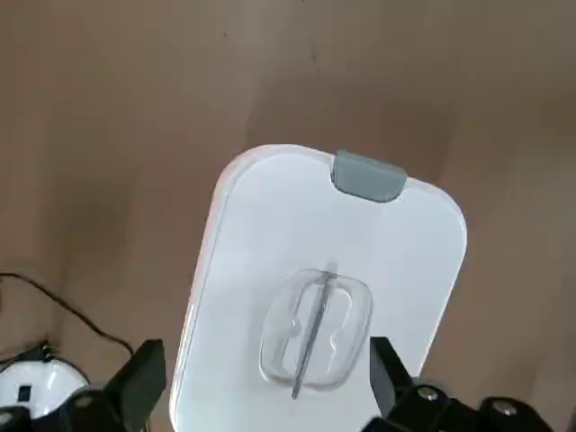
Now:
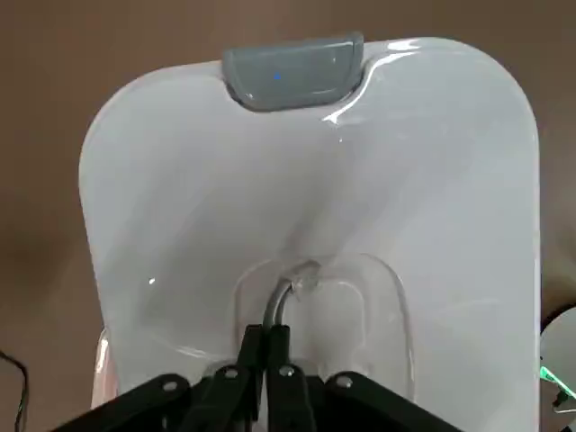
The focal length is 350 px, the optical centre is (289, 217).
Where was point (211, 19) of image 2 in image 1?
out of view
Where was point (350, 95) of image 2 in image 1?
moved
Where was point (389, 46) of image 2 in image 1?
moved
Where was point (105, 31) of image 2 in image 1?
out of view
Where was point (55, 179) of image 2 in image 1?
[97, 122]
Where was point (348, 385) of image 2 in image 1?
on the gripper
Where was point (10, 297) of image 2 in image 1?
[93, 268]
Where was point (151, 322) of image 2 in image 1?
out of view
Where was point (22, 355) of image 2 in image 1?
[122, 332]
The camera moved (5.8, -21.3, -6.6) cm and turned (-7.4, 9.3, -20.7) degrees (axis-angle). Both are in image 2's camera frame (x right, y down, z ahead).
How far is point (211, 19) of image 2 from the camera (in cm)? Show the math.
Match in image 1: out of view, so can't triangulate
Depth by eye ≈ 39.0 cm
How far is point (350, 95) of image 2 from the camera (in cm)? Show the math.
Match in image 1: it moved, so can't triangulate
Depth by eye ≈ 15.9 cm
